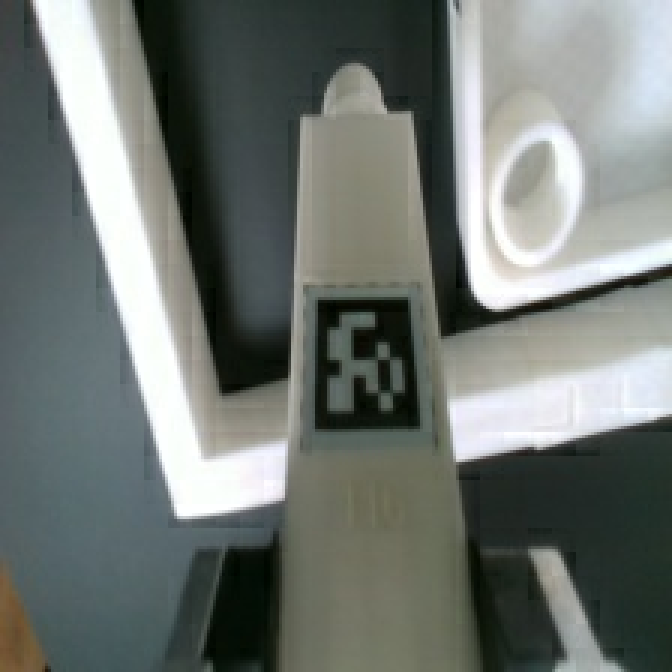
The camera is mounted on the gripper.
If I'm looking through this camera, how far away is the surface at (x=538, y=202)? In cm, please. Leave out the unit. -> 20.0
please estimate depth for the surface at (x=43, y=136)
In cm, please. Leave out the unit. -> 21.3
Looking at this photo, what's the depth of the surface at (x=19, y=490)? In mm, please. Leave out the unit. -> 278
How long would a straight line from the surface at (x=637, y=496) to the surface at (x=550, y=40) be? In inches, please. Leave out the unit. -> 6.0
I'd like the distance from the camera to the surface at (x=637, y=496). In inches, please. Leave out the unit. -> 10.0
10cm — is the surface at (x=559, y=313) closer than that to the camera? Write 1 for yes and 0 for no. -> 0
